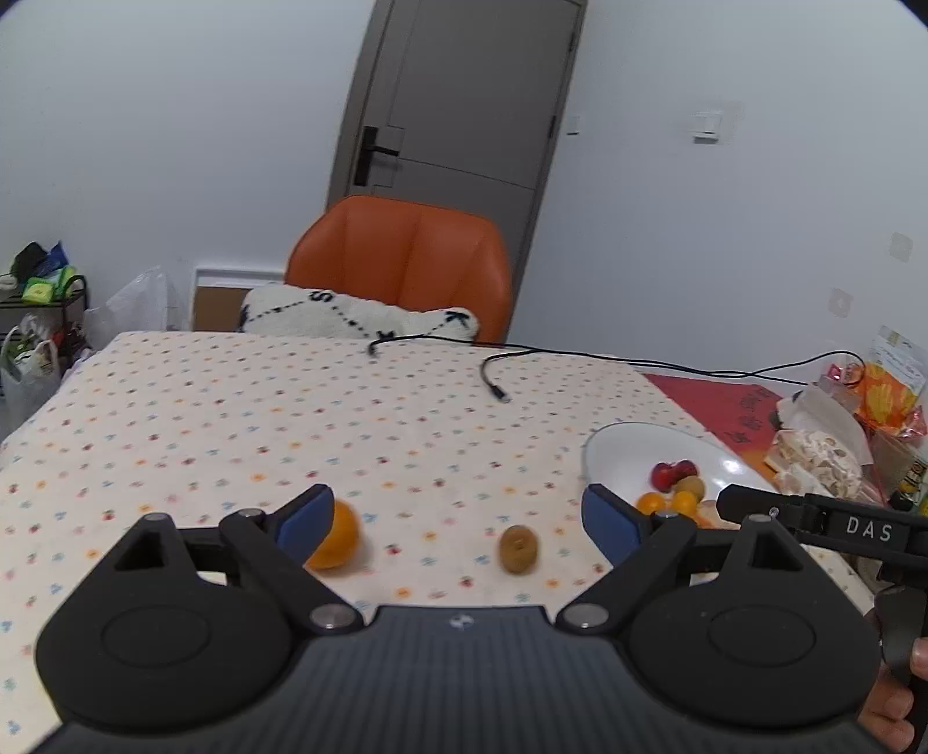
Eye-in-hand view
Q1. If x runs from the photo's left edge rightward, is the wrapped packet seen at (823, 447)'s x minus the kiwi's x positive?
A1. yes

Q2. Would `dist(the kiwi) < dist(the wrapped packet seen at (823, 447))` evaluate to true, with dist measured from the camera?
A2. yes

Q3. Sliding the kiwi straight sideways in the image until it meets the wrapped packet seen at (823, 447), which direction would it travel: left or right?
A3. right

